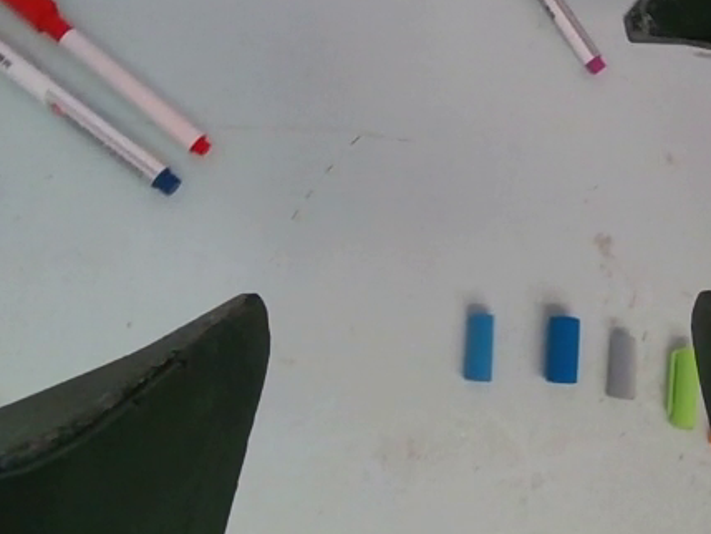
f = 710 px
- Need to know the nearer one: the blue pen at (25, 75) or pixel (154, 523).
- Pixel (154, 523).
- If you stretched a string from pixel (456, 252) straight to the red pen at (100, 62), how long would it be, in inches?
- 6.8 inches.
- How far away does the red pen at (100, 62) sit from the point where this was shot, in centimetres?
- 31.3 centimetres.
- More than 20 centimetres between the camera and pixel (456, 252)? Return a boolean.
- True
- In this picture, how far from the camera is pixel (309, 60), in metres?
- 0.341 metres.
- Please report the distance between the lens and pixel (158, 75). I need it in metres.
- 0.326 metres.
